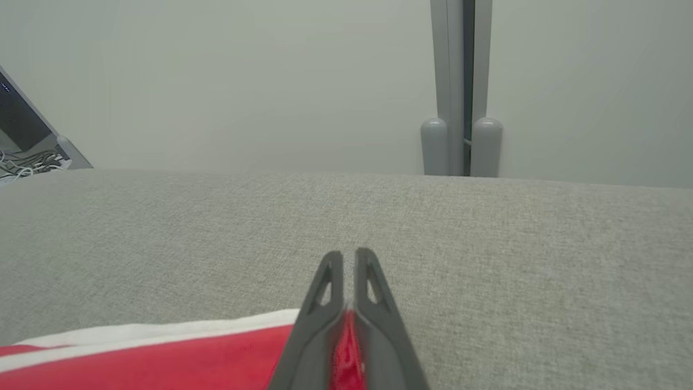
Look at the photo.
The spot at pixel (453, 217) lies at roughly 19 centimeters from the camera.
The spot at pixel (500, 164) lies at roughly 54 centimeters from the camera.
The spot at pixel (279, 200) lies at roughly 24 centimeters from the camera.
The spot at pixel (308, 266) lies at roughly 18 centimeters from the camera.
